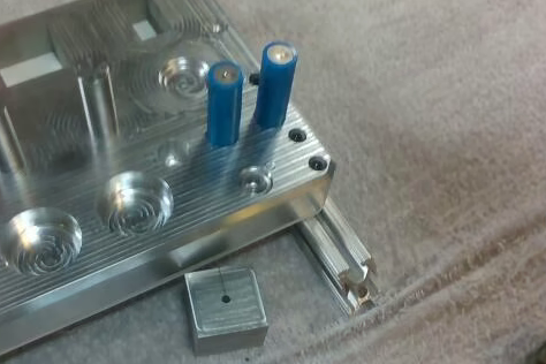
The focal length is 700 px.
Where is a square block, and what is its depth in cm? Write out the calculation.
Position in the image: (228, 323)
Edge pixels: (220, 269), (233, 349)
Size in the image = sqrt((233 - 220)^2 + (349 - 269)^2) = 81 px
True size: about 4.5 cm
Depth = focal length * true size / size in the image = 700 * 4.5 / 81 = 38.9 cm
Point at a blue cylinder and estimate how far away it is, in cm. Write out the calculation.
Position in the image: (280, 55)
Edge pixels: (269, 128), (282, 41)
Size in the image = sqrt((282 - 269)^2 + (128 - 41)^2) = 88 px
True size: about 4.9 cm
Depth = focal length * true size / size in the image = 700 * 4.9 / 88 = 39.0 cm
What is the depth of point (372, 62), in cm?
50.5
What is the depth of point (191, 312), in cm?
37.7
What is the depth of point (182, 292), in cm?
41.3
